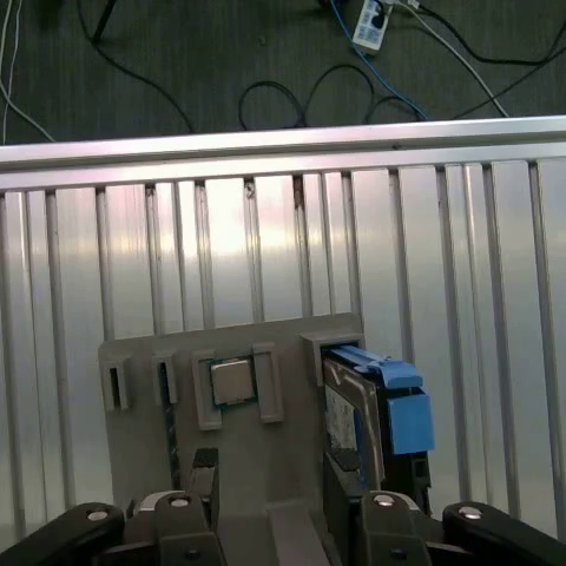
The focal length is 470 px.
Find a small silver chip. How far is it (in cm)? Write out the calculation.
Position in the image: (231, 374)
Endpoints: (229, 360), (235, 403)
Apparent span = sqrt((235 - 229)^2 + (403 - 360)^2) = 43 px
Real span ≈ 3.3 cm
Distance from the camera = focal length * real span / apparent span = 470 * 3.3 / 43 = 36.1 cm
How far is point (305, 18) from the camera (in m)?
1.233
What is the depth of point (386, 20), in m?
1.232
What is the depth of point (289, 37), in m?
1.231
